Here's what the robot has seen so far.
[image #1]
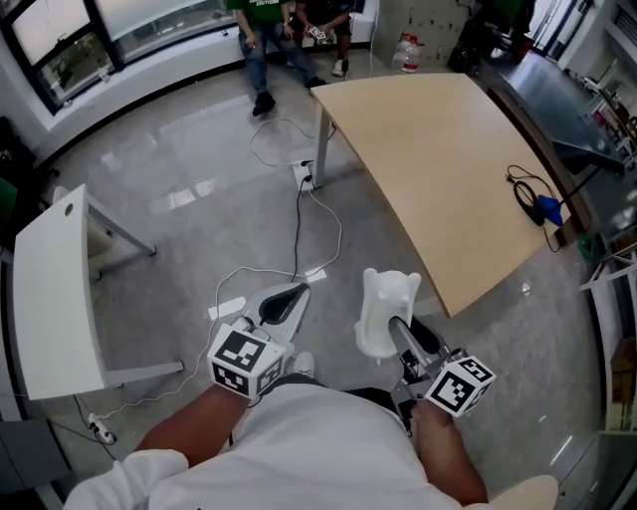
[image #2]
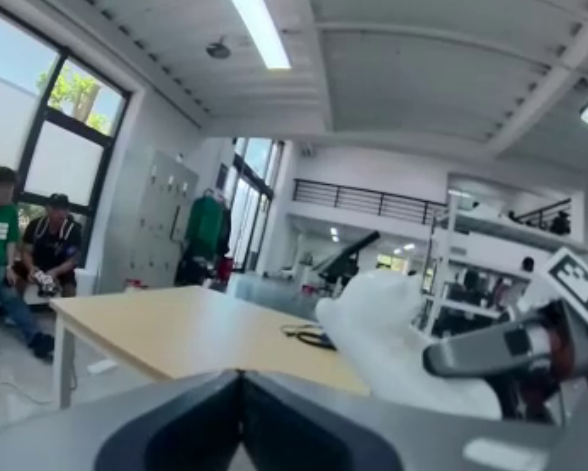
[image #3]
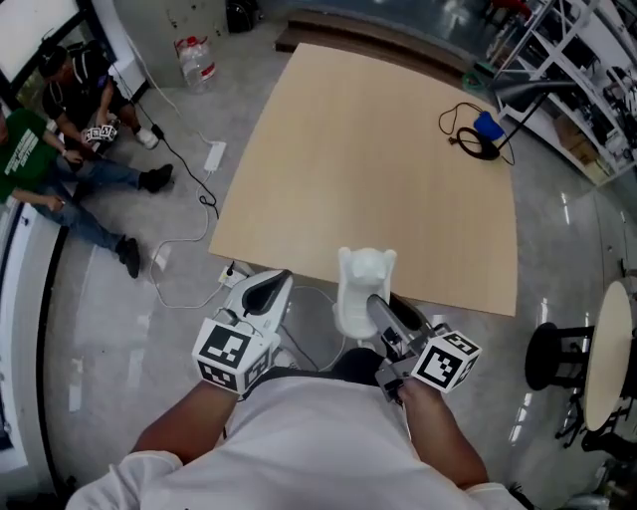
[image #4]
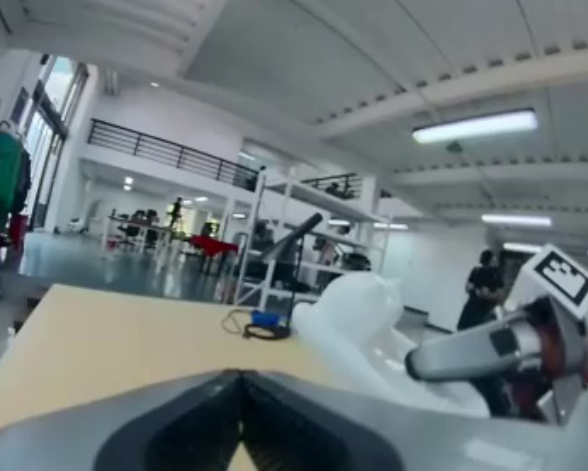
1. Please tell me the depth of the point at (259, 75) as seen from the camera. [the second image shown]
2.46 m
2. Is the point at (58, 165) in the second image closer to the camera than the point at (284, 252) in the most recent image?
No
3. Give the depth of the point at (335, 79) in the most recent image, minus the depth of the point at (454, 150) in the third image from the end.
-0.39 m
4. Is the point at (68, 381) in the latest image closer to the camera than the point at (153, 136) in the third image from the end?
Yes
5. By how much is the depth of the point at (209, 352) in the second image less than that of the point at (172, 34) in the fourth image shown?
1.19 m
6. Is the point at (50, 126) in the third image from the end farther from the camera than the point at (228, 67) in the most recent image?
No
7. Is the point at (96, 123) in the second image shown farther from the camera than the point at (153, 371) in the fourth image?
Yes
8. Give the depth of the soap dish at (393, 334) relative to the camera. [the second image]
0.18 m
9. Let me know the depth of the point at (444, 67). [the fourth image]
1.90 m
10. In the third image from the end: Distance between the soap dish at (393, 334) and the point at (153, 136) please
3.26 m
